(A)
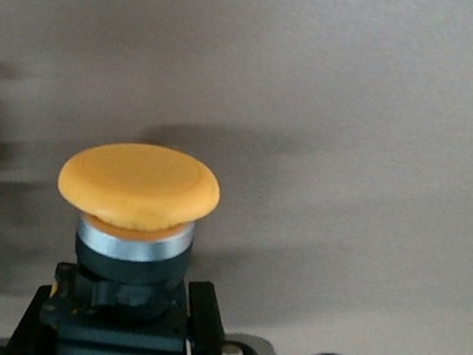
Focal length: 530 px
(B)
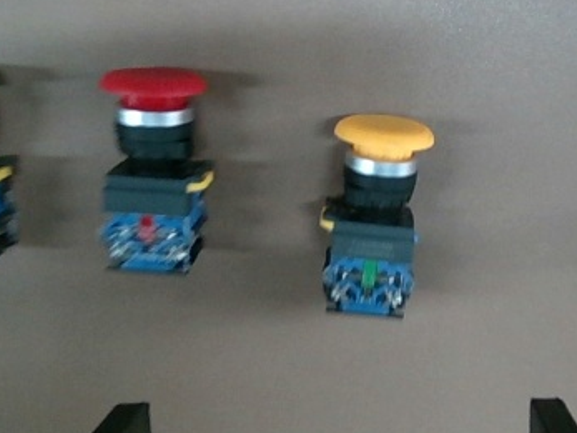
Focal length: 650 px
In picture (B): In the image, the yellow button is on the right.
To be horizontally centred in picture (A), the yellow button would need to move right.
